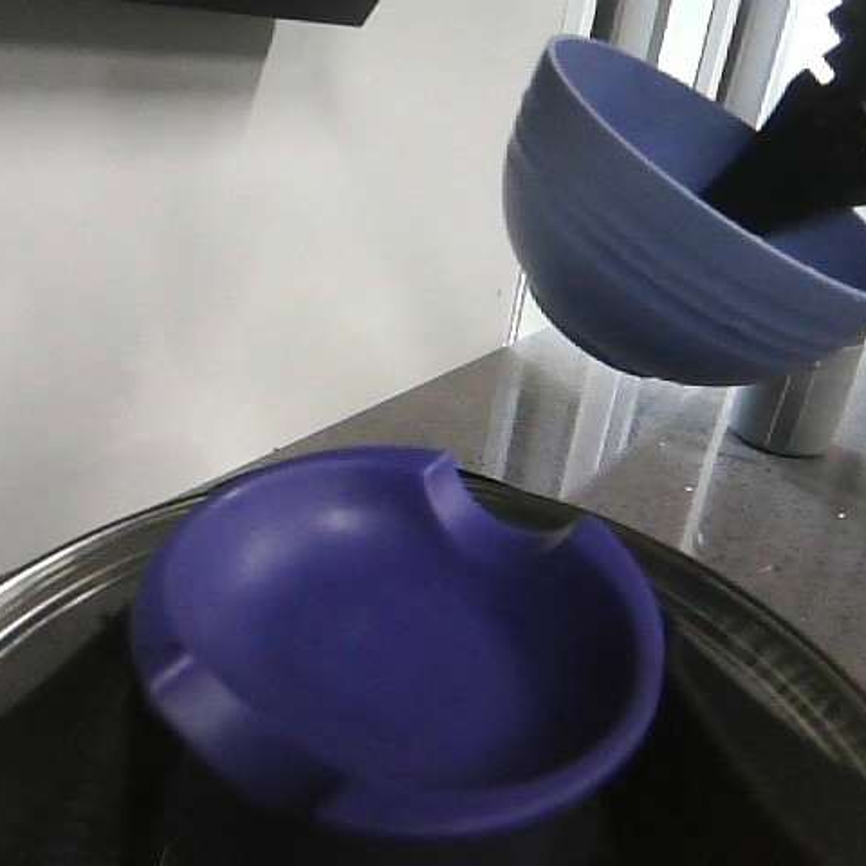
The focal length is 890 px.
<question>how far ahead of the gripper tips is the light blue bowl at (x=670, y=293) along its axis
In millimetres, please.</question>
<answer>Estimated 153 mm.</answer>
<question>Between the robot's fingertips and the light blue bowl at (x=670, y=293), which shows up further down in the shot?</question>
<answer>The robot's fingertips are further down in the shot.</answer>
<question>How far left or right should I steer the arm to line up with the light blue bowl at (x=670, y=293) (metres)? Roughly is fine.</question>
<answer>Looks like 0.08 m right.</answer>
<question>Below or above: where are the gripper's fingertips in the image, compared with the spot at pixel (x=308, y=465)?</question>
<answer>The gripper's fingertips appear below the spot at pixel (x=308, y=465) in the image.</answer>
